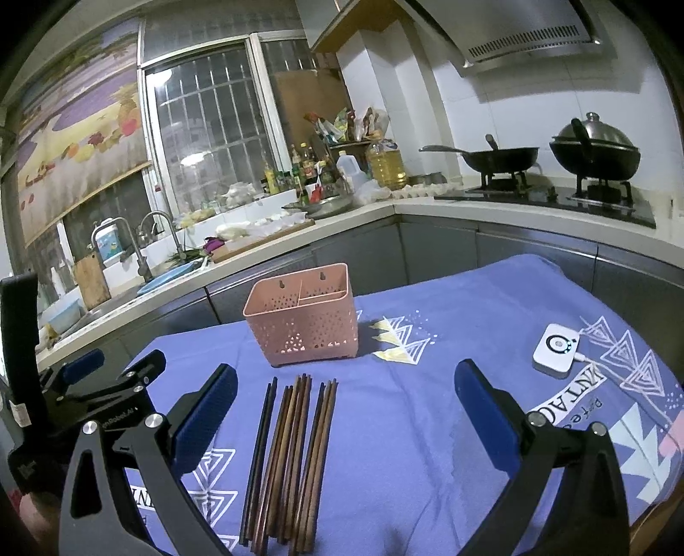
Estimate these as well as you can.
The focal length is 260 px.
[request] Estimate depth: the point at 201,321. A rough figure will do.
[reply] Approx. 30 inches
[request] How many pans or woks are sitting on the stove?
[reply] Two
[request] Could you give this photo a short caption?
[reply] Robot grippers at a kitchen table
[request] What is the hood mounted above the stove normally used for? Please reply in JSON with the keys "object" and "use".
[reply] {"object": "range hood", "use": "drawing away smoke, steam and cooking smells"}
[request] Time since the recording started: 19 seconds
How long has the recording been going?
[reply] The recording has been going for 19 seconds.
